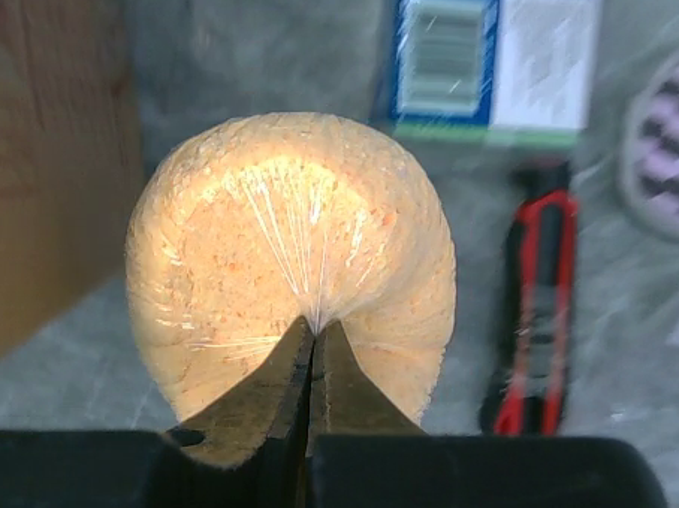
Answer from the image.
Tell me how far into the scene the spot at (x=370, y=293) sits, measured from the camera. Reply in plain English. Its depth is about 14.4 cm.
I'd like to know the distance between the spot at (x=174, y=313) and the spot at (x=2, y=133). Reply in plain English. I get 5.9 cm.
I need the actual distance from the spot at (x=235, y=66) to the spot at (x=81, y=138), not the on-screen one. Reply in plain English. Roughly 9.8 cm.
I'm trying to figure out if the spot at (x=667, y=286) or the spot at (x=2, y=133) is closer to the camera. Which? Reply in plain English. The spot at (x=2, y=133) is the nearer one.
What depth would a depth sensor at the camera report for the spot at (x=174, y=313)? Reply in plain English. Its depth is about 14.7 cm.
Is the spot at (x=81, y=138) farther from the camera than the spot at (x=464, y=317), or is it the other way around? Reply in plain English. The spot at (x=464, y=317) is the more distant one.
